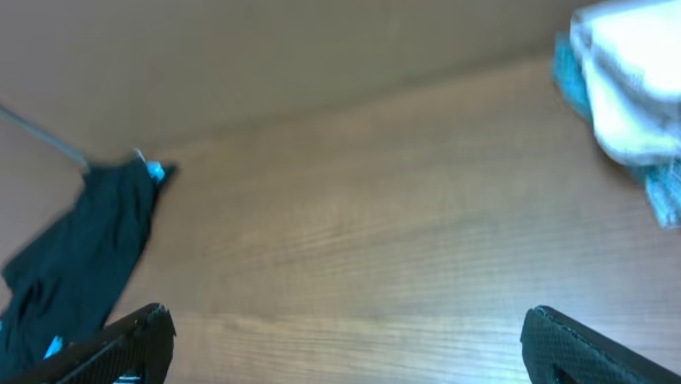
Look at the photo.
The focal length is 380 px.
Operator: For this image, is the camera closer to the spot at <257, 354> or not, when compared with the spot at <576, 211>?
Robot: no
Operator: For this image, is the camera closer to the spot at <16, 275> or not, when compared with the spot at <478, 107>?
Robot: no
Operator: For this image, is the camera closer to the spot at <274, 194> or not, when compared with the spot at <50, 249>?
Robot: yes
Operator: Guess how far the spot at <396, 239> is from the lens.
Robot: about 445 mm
